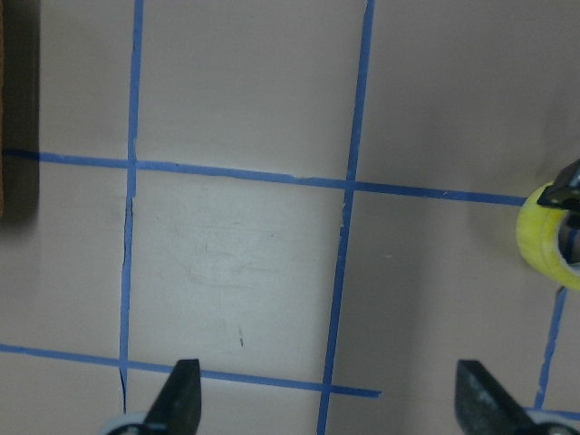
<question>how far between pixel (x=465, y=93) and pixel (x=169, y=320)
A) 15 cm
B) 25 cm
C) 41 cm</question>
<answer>C</answer>
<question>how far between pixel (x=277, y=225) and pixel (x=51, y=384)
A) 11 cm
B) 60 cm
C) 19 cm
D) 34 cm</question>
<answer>D</answer>
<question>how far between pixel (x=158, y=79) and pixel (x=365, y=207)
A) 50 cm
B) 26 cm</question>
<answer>B</answer>
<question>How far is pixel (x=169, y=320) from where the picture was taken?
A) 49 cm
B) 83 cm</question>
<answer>A</answer>
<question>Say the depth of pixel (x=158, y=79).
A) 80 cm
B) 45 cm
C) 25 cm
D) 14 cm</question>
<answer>B</answer>
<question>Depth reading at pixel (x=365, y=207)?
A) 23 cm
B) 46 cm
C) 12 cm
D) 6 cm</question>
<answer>B</answer>
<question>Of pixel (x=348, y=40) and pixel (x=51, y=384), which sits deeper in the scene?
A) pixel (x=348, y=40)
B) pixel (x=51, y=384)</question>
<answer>B</answer>
